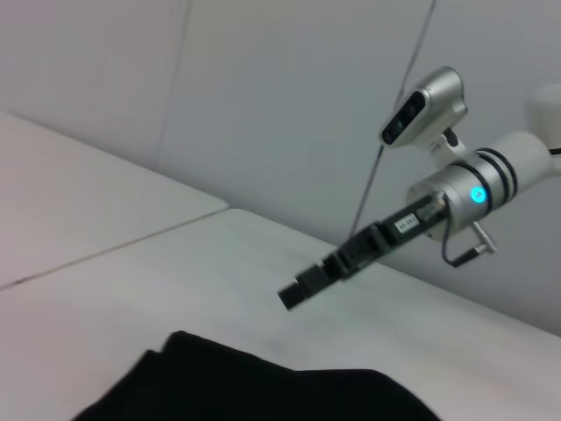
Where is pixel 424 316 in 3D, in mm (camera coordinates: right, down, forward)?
(191, 131, 683)

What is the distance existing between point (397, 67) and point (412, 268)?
0.312 m

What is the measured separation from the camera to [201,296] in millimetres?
551

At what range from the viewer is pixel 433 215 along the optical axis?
0.460m

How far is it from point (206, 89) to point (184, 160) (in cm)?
12.8

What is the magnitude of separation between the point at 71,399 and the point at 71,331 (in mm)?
82

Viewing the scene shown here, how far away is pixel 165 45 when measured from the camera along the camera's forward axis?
2.916ft

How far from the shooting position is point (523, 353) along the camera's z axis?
66.5 cm

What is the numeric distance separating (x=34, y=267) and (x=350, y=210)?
497 millimetres

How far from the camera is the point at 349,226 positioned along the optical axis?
864 mm

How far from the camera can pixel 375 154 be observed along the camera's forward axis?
2.712ft

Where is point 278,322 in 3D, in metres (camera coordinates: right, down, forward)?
(0.004, 0.112, 0.549)

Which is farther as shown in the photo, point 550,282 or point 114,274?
point 550,282

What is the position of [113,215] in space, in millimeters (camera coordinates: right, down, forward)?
(-207, 2, 691)

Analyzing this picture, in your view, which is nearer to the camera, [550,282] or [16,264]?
[16,264]

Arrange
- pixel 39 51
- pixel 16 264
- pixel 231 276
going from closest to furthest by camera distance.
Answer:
1. pixel 16 264
2. pixel 231 276
3. pixel 39 51

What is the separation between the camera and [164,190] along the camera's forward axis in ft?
2.807

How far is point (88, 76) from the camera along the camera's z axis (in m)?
0.943

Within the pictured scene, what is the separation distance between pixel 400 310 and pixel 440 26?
399 mm

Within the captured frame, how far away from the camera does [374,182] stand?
2.743 feet

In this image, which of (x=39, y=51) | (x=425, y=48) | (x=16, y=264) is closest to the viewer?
(x=16, y=264)

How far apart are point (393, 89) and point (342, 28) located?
0.118 meters
